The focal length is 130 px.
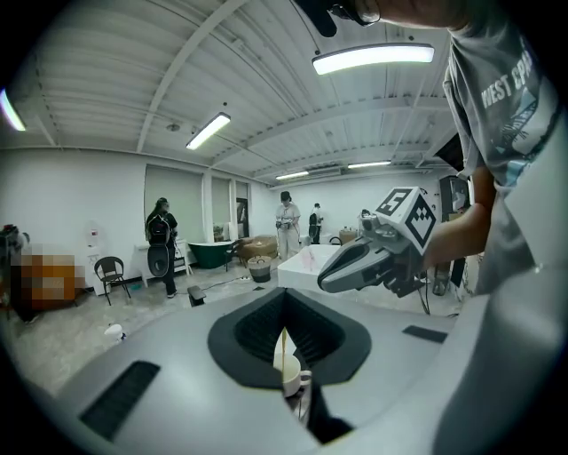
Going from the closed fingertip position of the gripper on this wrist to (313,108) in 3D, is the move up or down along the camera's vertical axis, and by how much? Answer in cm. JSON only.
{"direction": "up", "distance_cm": 182.5}

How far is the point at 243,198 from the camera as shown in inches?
181.45

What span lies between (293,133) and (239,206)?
9.820ft

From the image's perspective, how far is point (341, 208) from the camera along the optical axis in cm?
430.0

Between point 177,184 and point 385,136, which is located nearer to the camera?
point 385,136

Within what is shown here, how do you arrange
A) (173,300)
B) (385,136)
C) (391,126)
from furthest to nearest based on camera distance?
(385,136), (391,126), (173,300)

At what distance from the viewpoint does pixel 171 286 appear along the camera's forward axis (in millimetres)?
1666

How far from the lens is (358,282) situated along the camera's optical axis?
0.144 metres

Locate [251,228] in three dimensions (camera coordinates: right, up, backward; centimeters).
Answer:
(-115.7, -15.8, -476.6)

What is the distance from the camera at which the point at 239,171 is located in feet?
13.012

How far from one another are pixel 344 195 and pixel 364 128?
2.405 metres

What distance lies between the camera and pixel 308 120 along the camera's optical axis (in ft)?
5.935

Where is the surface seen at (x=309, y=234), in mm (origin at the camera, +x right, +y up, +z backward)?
(856, -324, -4403)

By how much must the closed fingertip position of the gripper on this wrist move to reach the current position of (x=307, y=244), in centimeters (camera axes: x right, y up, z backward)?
(84.3, -67.2, -457.5)

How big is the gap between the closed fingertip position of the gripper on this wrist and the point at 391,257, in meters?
0.125

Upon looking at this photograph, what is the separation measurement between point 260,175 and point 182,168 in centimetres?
236.1

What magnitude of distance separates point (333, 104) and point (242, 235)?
4.440 metres

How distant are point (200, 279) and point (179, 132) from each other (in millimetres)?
2821

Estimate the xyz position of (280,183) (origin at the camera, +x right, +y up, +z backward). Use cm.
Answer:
(-10.2, 155.7, -496.2)

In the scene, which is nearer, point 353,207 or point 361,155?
point 361,155

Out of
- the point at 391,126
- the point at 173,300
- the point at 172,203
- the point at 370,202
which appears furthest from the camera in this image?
the point at 370,202

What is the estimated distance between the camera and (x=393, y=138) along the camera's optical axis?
6.995 feet

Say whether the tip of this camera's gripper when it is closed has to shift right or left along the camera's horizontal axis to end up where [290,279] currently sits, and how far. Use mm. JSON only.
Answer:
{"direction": "right", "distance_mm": 76}

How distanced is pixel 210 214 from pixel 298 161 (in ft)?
9.506

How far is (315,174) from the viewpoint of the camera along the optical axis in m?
4.279

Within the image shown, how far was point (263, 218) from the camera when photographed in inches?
199.80

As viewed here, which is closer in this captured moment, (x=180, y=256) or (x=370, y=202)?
(x=180, y=256)
